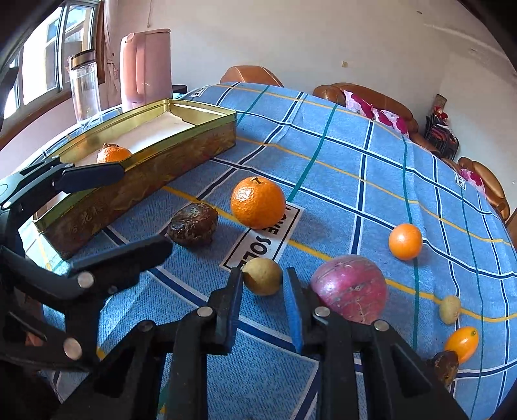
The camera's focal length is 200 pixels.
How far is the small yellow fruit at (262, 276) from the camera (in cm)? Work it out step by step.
Real span ≈ 2.5 cm
Endpoints: (262, 257), (262, 296)
Span in the image = 296 − 257 = 39 px
Distance = focal length × real span ÷ span in the image = 200 × 2.5 ÷ 39 = 12.8 cm
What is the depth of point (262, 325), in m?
0.116
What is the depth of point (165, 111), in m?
0.320
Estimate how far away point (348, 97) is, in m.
1.867
